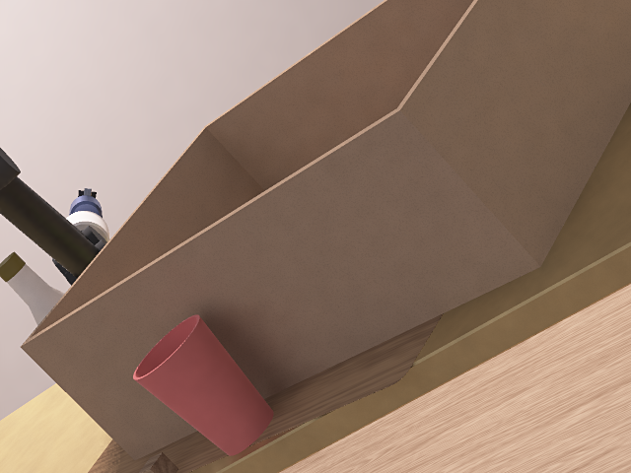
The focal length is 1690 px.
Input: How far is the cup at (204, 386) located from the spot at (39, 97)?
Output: ~369 cm
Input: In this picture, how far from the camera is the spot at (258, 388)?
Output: ~159 cm
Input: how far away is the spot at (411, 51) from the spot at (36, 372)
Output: ~336 cm
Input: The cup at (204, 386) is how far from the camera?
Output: ~150 cm
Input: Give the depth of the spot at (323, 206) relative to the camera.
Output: ~140 cm
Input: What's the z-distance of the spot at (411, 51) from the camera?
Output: ~177 cm
